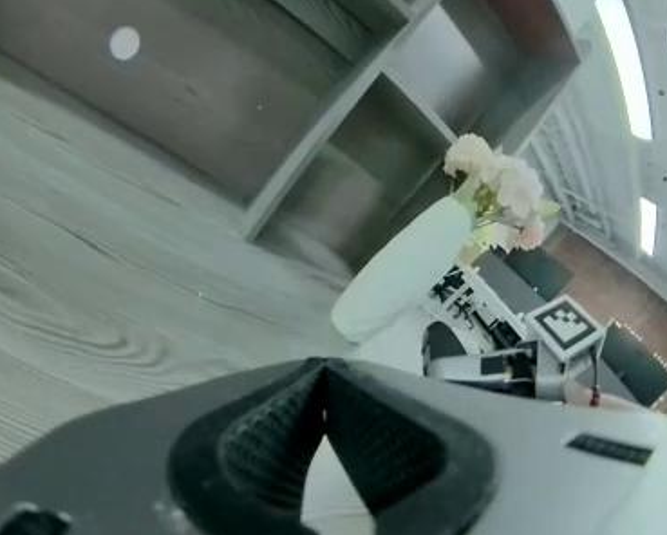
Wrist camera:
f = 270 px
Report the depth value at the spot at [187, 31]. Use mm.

266 mm

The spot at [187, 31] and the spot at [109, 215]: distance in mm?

288 mm

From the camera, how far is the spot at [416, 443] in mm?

69 mm

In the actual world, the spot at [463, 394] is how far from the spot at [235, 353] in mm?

182 mm

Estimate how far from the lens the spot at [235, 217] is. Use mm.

373 mm

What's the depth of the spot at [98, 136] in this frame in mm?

261 mm

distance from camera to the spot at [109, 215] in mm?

208 mm

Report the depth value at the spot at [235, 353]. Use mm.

215 mm

